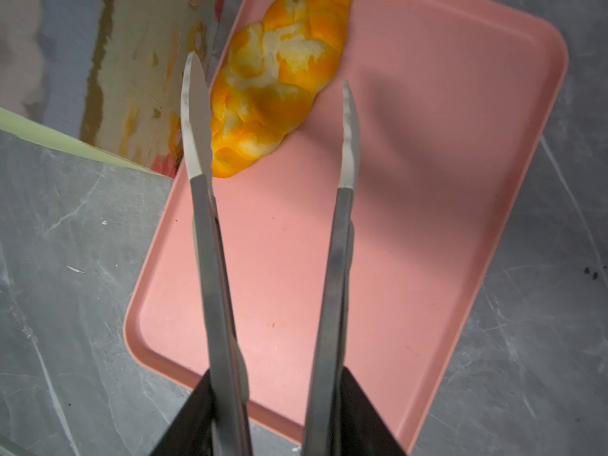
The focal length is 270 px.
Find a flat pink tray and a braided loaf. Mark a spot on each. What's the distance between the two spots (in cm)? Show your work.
Flat pink tray: at (412, 205), depth ~ 23.1 cm
Braided loaf: at (273, 98), depth ~ 20.5 cm
Offset in the image plane ~ 14.2 cm
Depth offset = 23.1 - 20.5 = 2.6 cm
Total distance = sqrt(offset in the image plane**2 + depth offset**2) = sqrt(14.2**2 + 2.6**2) = 14.4 cm
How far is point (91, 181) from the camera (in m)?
0.256
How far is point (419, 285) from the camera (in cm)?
23.0
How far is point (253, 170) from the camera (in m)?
0.240
